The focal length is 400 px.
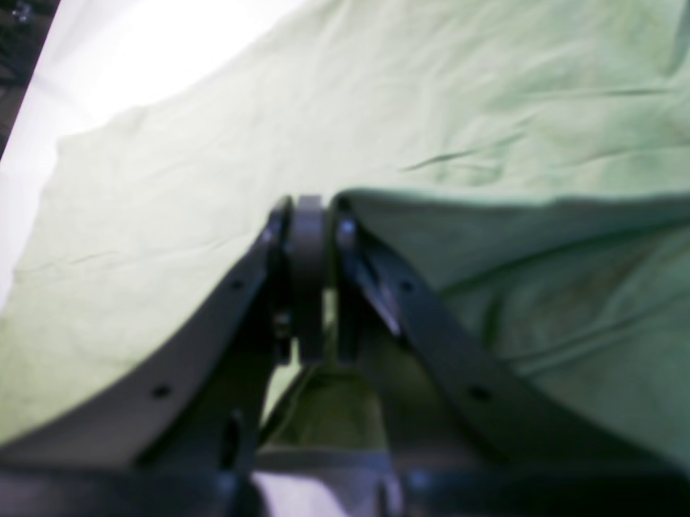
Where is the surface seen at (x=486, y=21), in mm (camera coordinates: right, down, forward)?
(77, -130, 221)

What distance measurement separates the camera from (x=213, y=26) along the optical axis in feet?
1.24

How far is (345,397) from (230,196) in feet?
0.55

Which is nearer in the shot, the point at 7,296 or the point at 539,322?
the point at 539,322

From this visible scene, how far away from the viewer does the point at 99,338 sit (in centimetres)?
31.1

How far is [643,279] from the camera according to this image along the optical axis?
14.2 cm

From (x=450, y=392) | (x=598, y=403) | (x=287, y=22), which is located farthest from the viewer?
(x=287, y=22)

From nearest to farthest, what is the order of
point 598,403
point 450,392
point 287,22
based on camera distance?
point 450,392, point 598,403, point 287,22

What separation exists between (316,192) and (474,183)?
0.303 feet

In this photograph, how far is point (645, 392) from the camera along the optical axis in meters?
0.14

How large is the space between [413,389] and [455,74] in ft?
0.66

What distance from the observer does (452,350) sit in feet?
0.22

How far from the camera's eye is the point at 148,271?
11.98 inches

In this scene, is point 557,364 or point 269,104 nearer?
point 557,364

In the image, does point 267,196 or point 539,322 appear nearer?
point 539,322

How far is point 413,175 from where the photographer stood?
0.698 ft

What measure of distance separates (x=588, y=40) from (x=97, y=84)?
534 mm

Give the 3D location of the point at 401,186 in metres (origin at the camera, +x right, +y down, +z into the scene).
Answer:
(0.030, -0.038, 0.213)

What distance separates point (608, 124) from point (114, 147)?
1.381 ft

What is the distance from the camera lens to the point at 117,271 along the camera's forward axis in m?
0.33

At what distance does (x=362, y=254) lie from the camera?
0.10 m

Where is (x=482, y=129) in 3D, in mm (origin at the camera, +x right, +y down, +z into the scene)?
(68, -64, 202)

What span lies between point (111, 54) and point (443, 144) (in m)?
0.50
